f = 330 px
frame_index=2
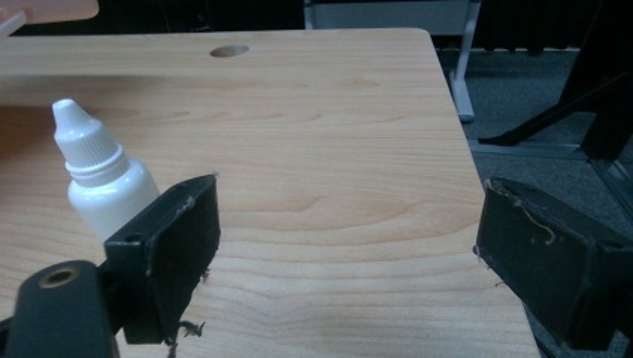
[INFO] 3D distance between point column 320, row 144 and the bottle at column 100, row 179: 14.4 centimeters
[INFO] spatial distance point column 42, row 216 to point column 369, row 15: 136.1 centimeters
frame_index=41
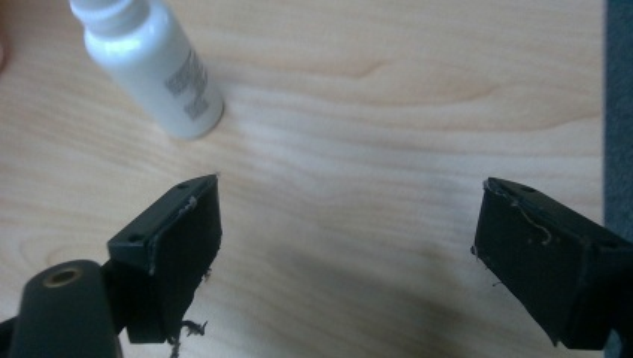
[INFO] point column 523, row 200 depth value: 7.6 centimeters
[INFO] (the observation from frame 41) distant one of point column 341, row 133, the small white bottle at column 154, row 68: point column 341, row 133
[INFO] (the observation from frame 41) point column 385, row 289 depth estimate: 11.4 centimeters
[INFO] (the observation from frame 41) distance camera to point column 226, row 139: 14.5 centimeters
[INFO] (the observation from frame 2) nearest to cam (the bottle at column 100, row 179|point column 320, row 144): the bottle at column 100, row 179
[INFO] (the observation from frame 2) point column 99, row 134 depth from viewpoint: 11.7 centimeters
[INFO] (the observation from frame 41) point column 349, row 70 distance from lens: 15.4 centimeters
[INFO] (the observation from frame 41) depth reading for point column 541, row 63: 14.5 centimeters
